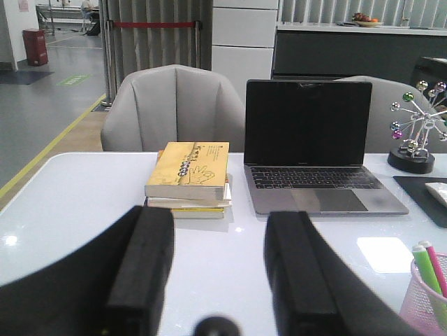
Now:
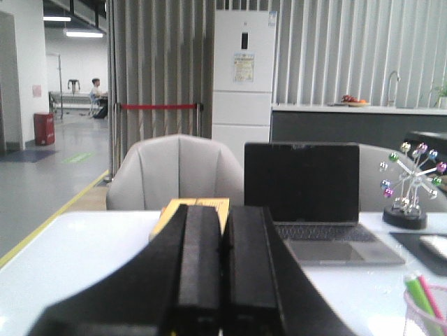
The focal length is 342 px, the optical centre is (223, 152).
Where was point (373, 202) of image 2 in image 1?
[379, 142]
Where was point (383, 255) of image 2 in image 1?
[387, 205]
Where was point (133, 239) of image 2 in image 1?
[129, 184]
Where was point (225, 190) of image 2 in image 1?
[225, 126]
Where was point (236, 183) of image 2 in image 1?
[236, 119]
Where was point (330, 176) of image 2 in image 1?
[337, 117]
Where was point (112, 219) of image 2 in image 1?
[107, 161]
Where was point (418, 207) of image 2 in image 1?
[426, 150]
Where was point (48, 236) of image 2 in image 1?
[41, 180]
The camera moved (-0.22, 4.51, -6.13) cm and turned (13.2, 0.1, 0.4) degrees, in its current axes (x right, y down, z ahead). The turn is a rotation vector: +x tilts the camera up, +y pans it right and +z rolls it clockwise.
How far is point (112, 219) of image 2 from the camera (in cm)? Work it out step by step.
In image 1: (107, 161)
Lens distortion: small
Corrected for the turn = (107, 161) rotated by (-13.2, -0.1, -0.4) degrees = (103, 243)
Parallax in y = 243 - 219 = 24 px
Pixels from centre = 243 - 152 = 91 px
Depth = (focal length * move down - pixels from centre * move ahead) / parallax = (342 * 4.51 - 91 * (-6.13)) / 24 = (1542.42 - (-557.83)) / 24 = 2100.25 / 24 = 87.5 cm
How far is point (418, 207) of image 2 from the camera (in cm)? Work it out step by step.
In image 1: (426, 150)
Lens distortion: small
Corrected for the turn = (426, 150) rotated by (-13.2, -0.1, -0.4) degrees = (431, 229)
Parallax in y = 229 - 207 = 22 px
Pixels from centre = 229 - 152 = 77 px
Depth = (focal length * move down - pixels from centre * move ahead) / parallax = (342 * 4.51 - 77 * (-6.13)) / 22 = (1542.42 - (-472.01)) / 22 = 2014.43 / 22 = 91.6 cm
